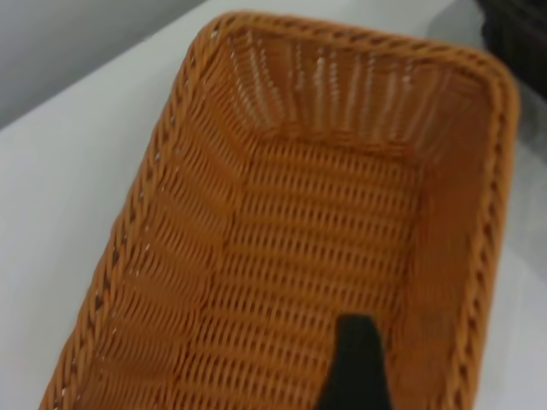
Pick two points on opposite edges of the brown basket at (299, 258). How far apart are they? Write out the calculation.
Real span ≈ 20.0 cm
Edge pixels: (112, 227), (492, 291)
Apparent span = √((492 − 112)² + (291 − 227)²) = 385 px
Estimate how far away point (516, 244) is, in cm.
39.5
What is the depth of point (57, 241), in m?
0.419
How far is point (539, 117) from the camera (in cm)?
42.9
